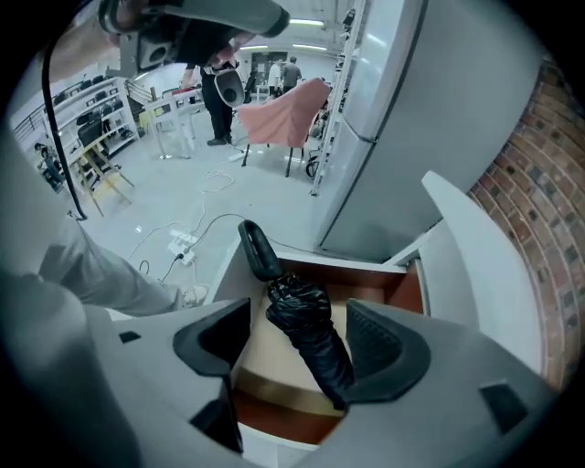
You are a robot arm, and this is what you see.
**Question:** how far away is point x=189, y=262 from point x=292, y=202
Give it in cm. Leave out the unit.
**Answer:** 87.6

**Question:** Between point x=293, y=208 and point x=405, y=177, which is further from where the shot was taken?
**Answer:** point x=293, y=208

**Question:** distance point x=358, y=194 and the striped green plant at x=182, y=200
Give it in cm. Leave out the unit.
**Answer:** no striped green plant in view

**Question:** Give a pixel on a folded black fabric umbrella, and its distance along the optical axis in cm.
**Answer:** x=302, y=315, 17.2 centimetres

